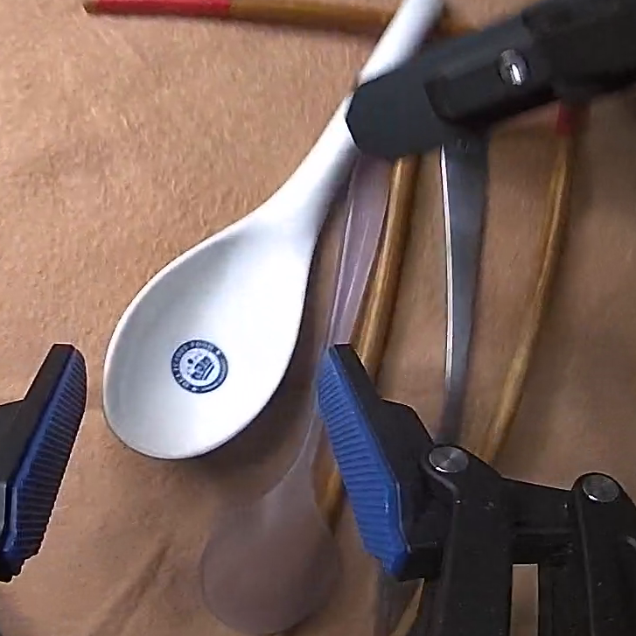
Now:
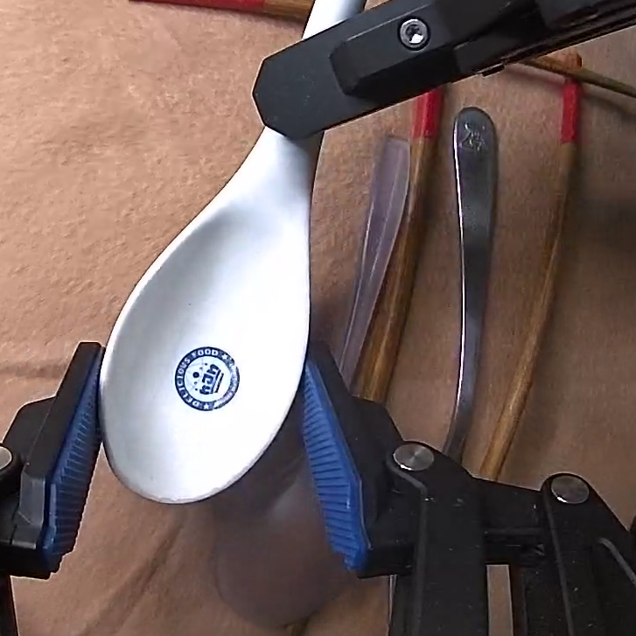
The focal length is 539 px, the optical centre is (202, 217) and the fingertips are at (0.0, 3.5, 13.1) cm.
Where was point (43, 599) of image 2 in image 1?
[43, 612]
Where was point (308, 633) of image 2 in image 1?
out of view
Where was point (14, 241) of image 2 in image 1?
out of view
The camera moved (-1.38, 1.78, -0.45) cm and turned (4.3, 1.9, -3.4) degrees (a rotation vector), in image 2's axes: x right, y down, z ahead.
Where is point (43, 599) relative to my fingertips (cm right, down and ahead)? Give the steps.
Same point in image 1: (43, 612)
Lens distortion: too large to triangulate
Estimated depth ≈ 11.9 cm
Right of the camera ≈ -4.5 cm
Down from the camera ≈ 10.8 cm
From the fingertips = (right, down, depth) - fingertips = (-4.5, 10.8, 11.9) - (0.0, 3.5, 13.1) = (-4.5, 7.3, -1.2) cm
Would the fingertips close on that exact spot? no
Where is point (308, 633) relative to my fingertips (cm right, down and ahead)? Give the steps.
Same point in image 1: out of view, so can't triangulate
Estimated depth ≈ 11.9 cm
Right of the camera ≈ 3.1 cm
Down from the camera ≈ 12.1 cm
From the fingertips = (right, down, depth) - fingertips = (3.1, 12.1, 11.9) - (0.0, 3.5, 13.1) = (3.1, 8.6, -1.2) cm
Would the fingertips close on that exact spot? no
